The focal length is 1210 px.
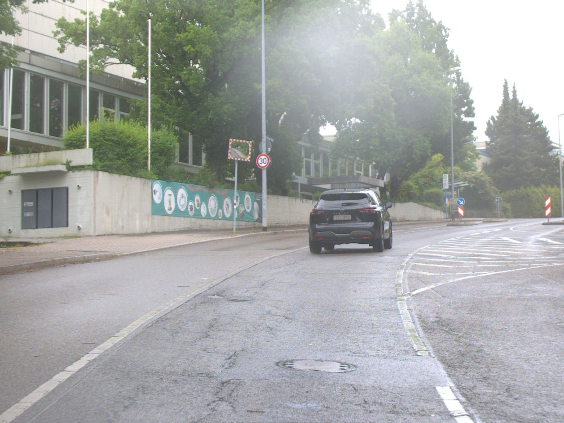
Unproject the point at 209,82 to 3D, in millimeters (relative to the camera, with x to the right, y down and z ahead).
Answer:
(-3157, -5603, 52837)

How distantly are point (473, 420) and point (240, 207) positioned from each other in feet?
156

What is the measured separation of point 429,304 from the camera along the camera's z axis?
16820 millimetres

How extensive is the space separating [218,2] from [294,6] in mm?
4032

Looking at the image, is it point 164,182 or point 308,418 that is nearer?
point 308,418

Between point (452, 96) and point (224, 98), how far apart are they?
28887 millimetres

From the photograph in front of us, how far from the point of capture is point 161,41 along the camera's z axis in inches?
1968

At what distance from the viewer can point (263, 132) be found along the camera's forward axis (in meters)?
56.8

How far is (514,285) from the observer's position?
19.4 meters

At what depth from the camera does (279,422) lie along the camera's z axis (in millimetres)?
8232

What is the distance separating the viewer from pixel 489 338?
1334 cm

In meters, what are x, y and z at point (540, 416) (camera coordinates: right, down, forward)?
(1.89, 1.49, 8.84)

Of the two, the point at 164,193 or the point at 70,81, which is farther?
the point at 70,81

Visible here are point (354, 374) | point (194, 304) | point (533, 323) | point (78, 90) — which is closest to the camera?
point (354, 374)

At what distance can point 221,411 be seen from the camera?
8785mm

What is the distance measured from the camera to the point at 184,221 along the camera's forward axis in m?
50.6

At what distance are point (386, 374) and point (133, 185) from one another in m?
37.1

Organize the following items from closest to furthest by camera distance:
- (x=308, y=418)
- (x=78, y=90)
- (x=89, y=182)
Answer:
(x=308, y=418) < (x=89, y=182) < (x=78, y=90)

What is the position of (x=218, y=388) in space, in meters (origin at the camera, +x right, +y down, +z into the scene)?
(-0.52, 1.43, 9.85)

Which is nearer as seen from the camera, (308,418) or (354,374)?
(308,418)

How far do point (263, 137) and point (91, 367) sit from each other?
46.4m

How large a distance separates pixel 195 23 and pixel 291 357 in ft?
143

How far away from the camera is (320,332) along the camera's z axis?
13.5 metres
